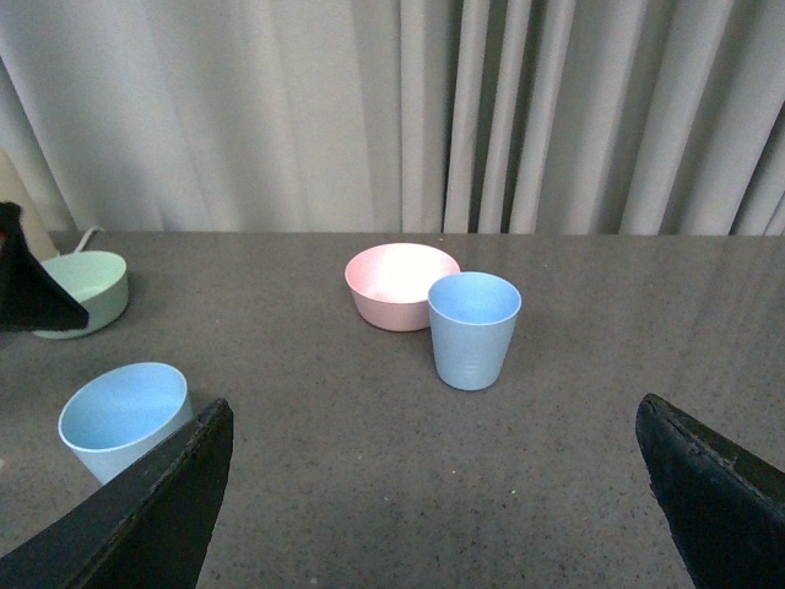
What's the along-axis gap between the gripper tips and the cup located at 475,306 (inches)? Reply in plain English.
Still 12.0 inches.

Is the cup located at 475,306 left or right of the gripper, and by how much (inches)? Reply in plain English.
2.6 inches right, more or less.

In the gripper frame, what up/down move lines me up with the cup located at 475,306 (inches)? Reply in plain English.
It's 6.2 inches down in the gripper's frame.

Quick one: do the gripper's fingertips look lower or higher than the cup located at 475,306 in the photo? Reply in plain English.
The gripper's fingertips are lower in the photo.

